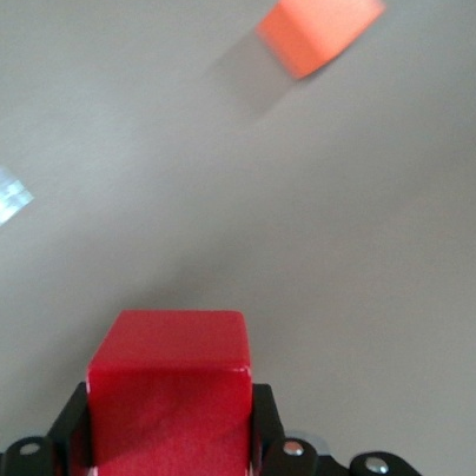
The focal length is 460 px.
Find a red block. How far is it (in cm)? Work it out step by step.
Pixel: (170, 383)
Edge pixels: (90, 410), (250, 410)
Apparent size = 250 - 90 = 160 px
True size ≈ 4.6 cm
Distance = focal length * true size / apparent size = 460 * 4.6 / 160 = 13.2 cm
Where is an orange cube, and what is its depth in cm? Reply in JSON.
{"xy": [322, 14], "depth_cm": 28.6}
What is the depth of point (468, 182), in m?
0.37
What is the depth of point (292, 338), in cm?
34.1
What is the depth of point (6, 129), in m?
0.29
